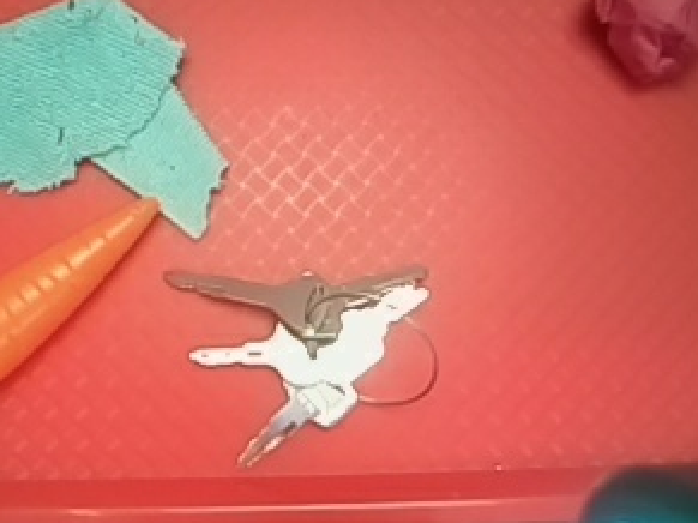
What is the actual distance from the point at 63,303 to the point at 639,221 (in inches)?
8.59

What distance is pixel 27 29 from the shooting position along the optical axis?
291 mm

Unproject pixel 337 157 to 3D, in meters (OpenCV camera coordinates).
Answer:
(-0.004, -0.040, 0.303)

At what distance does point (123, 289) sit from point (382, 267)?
0.317 ft

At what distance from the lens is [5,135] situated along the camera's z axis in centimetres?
28.8

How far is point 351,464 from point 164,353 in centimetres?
8.0

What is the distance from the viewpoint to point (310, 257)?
0.972 feet

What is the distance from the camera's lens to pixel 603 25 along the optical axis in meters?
0.316

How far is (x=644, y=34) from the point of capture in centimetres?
30.6

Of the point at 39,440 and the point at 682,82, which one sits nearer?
the point at 39,440

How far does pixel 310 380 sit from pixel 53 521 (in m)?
0.103

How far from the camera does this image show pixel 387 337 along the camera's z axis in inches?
11.58

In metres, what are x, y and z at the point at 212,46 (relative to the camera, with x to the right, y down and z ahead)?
(-0.052, -0.083, 0.305)

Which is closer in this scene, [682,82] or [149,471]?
[149,471]

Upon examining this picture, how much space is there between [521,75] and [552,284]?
0.082 meters

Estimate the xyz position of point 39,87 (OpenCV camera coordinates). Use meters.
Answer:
(-0.115, -0.066, 0.290)

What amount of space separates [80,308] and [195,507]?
0.084 meters

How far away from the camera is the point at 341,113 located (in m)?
0.306

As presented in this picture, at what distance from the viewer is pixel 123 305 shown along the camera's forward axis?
287mm

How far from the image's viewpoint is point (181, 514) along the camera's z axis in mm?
266
